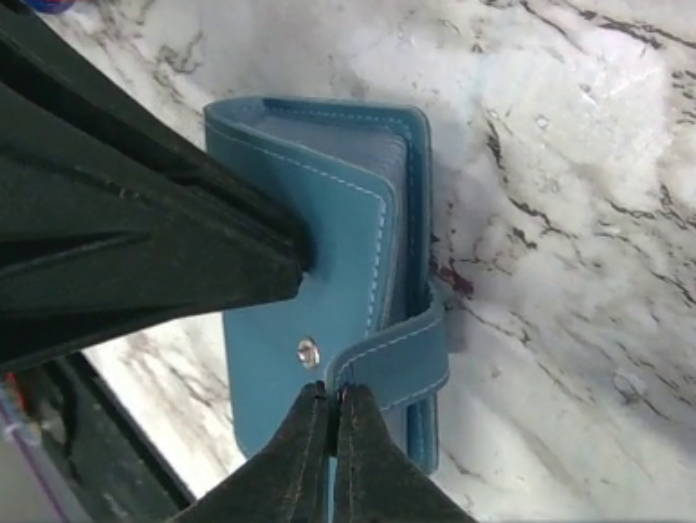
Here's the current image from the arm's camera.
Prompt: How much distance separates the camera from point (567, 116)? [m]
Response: 0.139 m.

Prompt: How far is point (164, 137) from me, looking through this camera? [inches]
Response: 6.1 in.

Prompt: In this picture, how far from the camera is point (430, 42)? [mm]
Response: 158 mm.

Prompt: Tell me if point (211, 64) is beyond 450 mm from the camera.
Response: No.

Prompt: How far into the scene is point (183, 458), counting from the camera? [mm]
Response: 333 mm.

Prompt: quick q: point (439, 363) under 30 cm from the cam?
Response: Yes.

